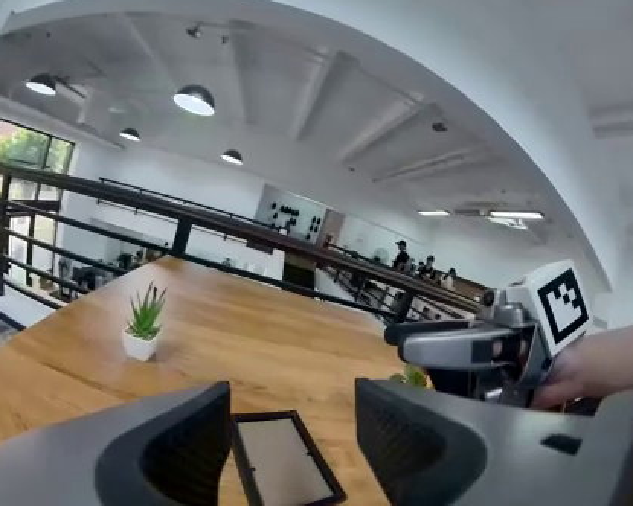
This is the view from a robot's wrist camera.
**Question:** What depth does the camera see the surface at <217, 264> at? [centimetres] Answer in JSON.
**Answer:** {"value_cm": 99.9}

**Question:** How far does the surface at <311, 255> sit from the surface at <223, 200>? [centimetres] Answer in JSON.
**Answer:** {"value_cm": 518.9}

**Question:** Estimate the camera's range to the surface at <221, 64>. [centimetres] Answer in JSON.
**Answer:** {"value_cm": 293.4}

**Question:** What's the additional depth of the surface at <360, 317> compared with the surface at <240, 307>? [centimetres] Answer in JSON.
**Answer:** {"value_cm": 36.5}

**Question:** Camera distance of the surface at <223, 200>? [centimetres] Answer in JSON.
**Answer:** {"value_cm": 552.5}

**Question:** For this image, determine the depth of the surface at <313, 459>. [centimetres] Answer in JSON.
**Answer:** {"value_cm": 23.4}

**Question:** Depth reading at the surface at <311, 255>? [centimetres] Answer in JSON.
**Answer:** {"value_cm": 110.3}

